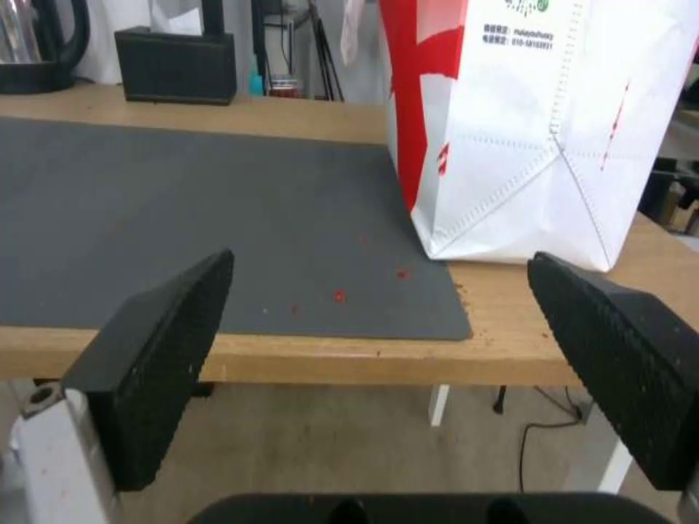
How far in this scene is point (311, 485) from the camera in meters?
1.024

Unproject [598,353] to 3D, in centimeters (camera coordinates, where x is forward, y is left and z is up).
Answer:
(9.1, -6.4, -1.8)

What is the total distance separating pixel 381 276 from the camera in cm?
32.4

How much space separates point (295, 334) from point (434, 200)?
15.9cm

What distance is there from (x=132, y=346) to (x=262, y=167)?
1.484 ft

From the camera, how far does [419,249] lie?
1.194 ft

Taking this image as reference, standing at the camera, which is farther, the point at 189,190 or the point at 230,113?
the point at 230,113

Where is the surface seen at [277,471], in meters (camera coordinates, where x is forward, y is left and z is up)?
(1.035, 0.217, -0.465)

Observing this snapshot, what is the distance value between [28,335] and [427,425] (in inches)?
47.57

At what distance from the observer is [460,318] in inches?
11.31

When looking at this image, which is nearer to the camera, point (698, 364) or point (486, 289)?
point (698, 364)

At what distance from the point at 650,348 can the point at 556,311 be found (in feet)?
0.106

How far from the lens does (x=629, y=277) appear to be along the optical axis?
1.171ft

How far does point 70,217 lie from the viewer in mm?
360

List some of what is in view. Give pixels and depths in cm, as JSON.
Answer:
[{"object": "bag", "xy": [539, 124], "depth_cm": 29.6}]

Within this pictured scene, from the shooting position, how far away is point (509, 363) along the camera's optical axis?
0.259 m

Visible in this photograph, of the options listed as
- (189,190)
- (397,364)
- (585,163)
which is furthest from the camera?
(189,190)

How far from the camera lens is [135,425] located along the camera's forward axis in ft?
0.227
